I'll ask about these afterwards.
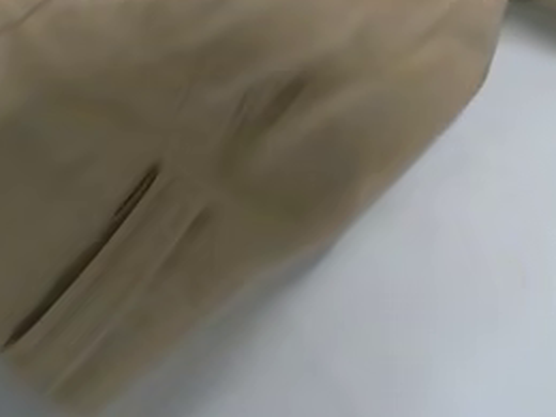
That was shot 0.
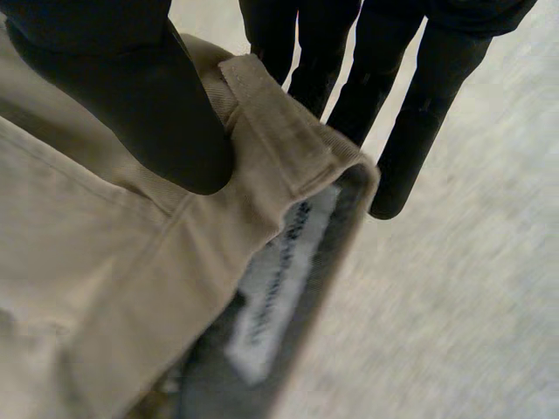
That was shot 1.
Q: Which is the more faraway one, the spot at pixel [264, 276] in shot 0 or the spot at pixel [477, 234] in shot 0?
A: It's the spot at pixel [477, 234] in shot 0.
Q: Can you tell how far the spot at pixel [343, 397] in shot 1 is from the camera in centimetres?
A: 63.6 centimeters, roughly.
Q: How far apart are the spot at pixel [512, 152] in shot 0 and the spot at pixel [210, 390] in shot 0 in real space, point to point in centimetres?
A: Looks like 16.2 centimeters.
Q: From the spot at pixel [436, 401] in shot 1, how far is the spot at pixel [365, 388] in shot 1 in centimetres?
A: That's roughly 12.6 centimeters.
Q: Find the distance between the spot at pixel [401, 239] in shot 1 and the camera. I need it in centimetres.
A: It's about 62.6 centimeters away.
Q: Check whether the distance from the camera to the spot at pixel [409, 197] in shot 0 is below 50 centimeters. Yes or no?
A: Yes
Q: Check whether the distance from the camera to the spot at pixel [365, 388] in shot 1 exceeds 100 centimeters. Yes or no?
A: No
